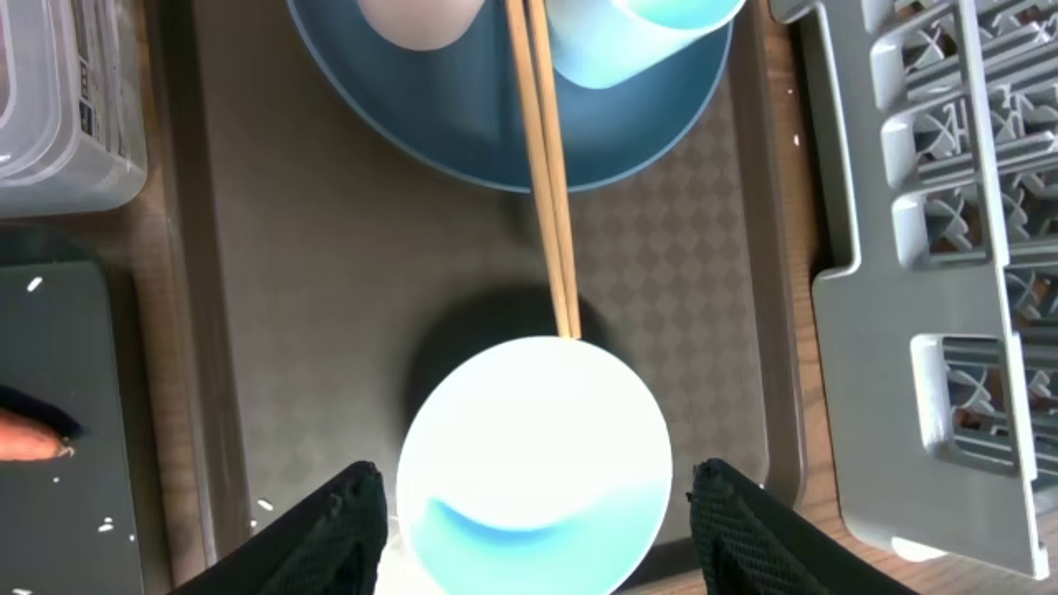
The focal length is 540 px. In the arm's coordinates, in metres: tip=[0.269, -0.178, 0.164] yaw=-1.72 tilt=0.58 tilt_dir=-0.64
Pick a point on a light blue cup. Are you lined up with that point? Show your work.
Light blue cup: pixel (615, 35)
Going straight down, the gripper lands at: (437, 395)
Offset right in the image ≈ 0.067 m
Offset up in the image ≈ 0.148 m
Image right, in the arm's axes = (cos(yaw), sin(yaw)) = (cos(-1.72), sin(-1.72)) = (-0.149, -0.989)
Image up, in the arm's axes = (-sin(yaw), cos(yaw)) = (0.989, -0.149)
Move = offset right · image right + offset up · image up = 0.067 · (-0.149, -0.989) + 0.148 · (0.989, -0.149) = (0.136, -0.088) m
Goal = tip + move = (0.269, -0.178) + (0.136, -0.088) = (0.405, -0.266) m
Distance to move = √(0.136² + (-0.088)²) = 0.162 m
Lined up (within 0.02 m)? 0.162 ≥ 0.02, so no
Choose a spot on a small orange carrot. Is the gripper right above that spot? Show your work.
Small orange carrot: pixel (30, 443)
Going straight down, the gripper lands at: (437, 395)
Offset right in the image ≈ -0.150 m
Offset up in the image ≈ -0.019 m
Image right, in the arm's axes = (cos(yaw), sin(yaw)) = (cos(-1.72), sin(-1.72)) = (-0.149, -0.989)
Image up, in the arm's axes = (-sin(yaw), cos(yaw)) = (0.989, -0.149)
Move = offset right · image right + offset up · image up = -0.150 · (-0.149, -0.989) + (-0.019) · (0.989, -0.149) = (0.004, 0.151) m
Goal = tip + move = (0.269, -0.178) + (0.004, 0.151) = (0.273, -0.027) m
Distance to move = √(0.004² + 0.151²) = 0.151 m
Lined up (within 0.02 m)? 0.151 ≥ 0.02, so no
